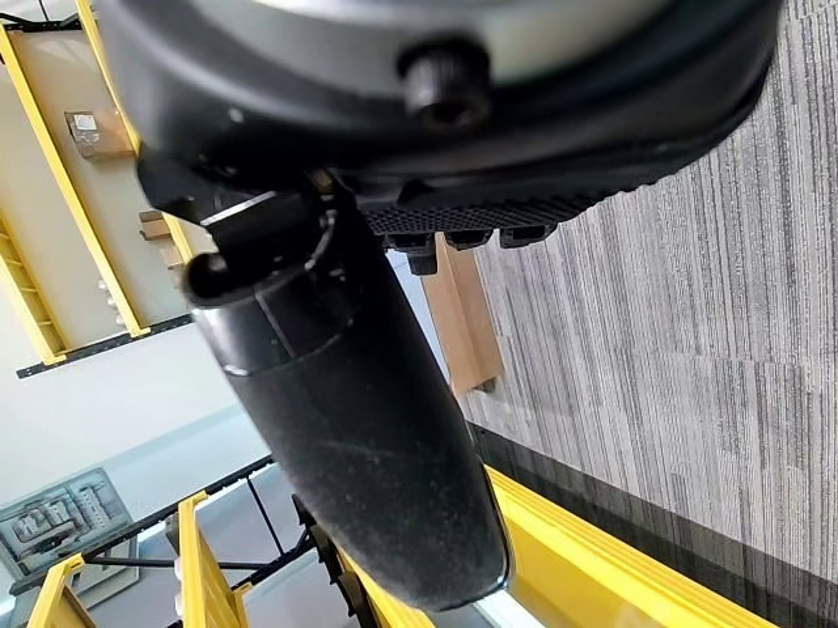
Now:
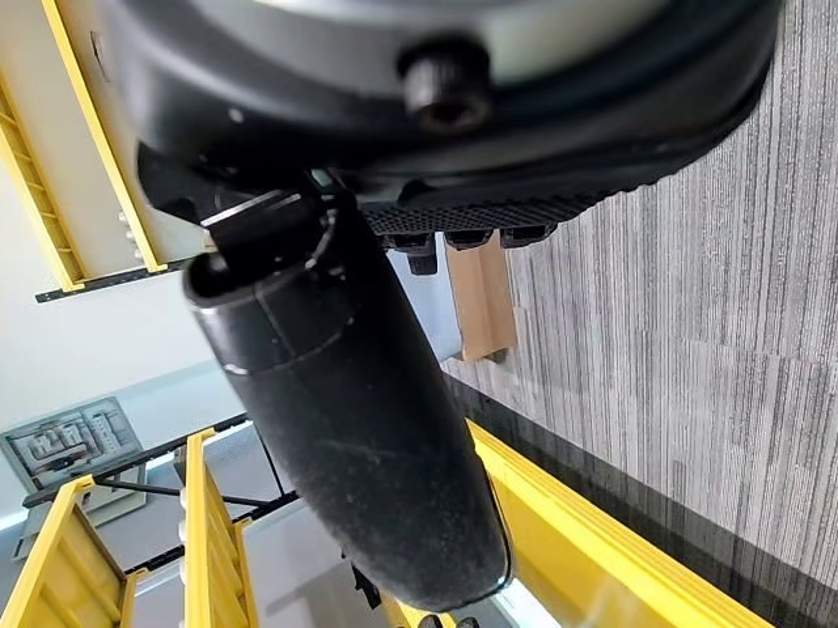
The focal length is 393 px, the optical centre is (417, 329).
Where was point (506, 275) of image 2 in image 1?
[485, 306]
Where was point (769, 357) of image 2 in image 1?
[744, 363]
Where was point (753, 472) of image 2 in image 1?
[749, 478]
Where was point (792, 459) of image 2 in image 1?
[784, 460]
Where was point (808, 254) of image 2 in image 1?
[762, 262]
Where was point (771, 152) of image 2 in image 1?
[713, 173]
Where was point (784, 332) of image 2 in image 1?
[754, 338]
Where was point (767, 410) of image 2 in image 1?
[752, 414]
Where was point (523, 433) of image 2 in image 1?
[521, 462]
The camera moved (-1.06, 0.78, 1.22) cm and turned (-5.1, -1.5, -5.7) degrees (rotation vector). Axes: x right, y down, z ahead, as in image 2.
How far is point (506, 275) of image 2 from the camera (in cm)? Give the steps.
Match in image 1: (485, 306)
Lens distortion: small
Without the rotation = (485, 306) rotated by (5.1, 1.5, 5.7) degrees = (500, 278)
Parallax in x = 500 − 506 = -6 px, too small to triangulate
Depth ≈ 106.7 cm
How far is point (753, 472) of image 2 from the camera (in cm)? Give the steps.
Match in image 1: (749, 478)
Lens distortion: small
Without the rotation = (749, 478) rotated by (5.1, 1.5, 5.7) degrees = (741, 474)
Parallax in x = 741 − 753 = -12 px
Pixels from centre = 741 − 417 = 324 px
Depth = (focal length × move right − pixels from centre × move ahead) / parallax = (393 × (-1.06) − 324 × 1.22) / (-12) = (-416.58 − 395.28) / (-12) = -811.86 / (-12) = 67.7 cm
